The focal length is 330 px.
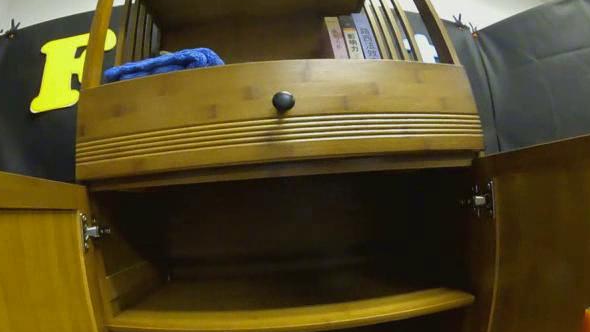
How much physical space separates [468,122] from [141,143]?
17.21 inches

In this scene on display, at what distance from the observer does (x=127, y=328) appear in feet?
1.12

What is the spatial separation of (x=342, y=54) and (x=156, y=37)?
0.49m

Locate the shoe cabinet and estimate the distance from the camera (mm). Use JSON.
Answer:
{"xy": [277, 240], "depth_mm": 708}

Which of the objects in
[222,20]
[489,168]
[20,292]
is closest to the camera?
[20,292]

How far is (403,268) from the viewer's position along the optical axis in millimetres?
595

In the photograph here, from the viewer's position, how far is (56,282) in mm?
242

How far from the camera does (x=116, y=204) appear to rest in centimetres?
45.2

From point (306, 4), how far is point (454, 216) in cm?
69.5

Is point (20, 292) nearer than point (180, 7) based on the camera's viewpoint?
Yes

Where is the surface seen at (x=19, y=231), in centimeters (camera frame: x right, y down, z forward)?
(-24.0, 5.8, 19.9)

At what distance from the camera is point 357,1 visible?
759mm

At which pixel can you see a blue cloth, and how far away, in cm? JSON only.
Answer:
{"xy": [164, 62], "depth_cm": 43.5}

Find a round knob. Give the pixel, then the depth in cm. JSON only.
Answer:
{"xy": [285, 102], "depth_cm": 37.2}

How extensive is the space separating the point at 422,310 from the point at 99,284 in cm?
44.3

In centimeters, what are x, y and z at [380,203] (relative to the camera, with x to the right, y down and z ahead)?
(20.8, 9.7, 74.8)

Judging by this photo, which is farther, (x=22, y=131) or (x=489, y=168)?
(x=22, y=131)

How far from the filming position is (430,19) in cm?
46.0

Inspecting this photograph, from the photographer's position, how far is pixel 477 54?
1.15 m

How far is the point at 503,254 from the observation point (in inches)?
12.98

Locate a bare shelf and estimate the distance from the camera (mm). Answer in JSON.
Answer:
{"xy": [288, 308], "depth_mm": 417}
